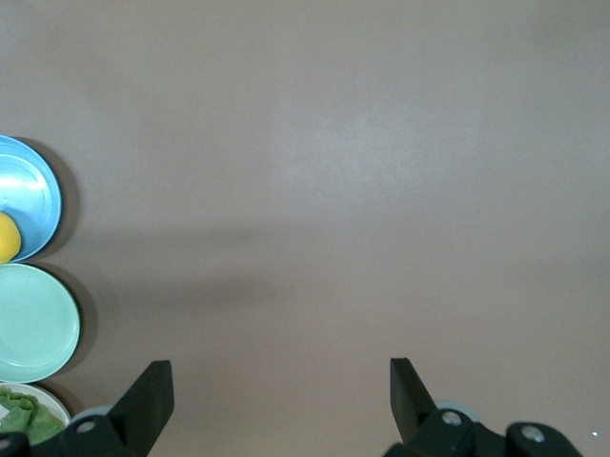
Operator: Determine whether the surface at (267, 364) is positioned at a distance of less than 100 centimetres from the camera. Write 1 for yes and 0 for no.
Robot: 1
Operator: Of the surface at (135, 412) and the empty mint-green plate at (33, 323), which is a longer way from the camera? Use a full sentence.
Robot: Comparing how far the surface at (135, 412) and the empty mint-green plate at (33, 323) are from the camera, the farther is the empty mint-green plate at (33, 323).
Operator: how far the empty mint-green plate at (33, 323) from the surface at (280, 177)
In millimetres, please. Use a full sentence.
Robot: Going straight from the empty mint-green plate at (33, 323) to the surface at (280, 177) covers 471 millimetres.
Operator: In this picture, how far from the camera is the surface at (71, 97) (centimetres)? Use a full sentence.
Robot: From where the picture was taken, the surface at (71, 97) is about 56.6 centimetres away.
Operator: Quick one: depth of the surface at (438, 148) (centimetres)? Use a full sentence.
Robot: Looking through the camera, the surface at (438, 148) is about 58.9 centimetres away.
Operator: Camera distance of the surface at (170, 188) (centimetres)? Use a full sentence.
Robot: The estimated depth of the surface at (170, 188) from the camera is 58.7 centimetres.
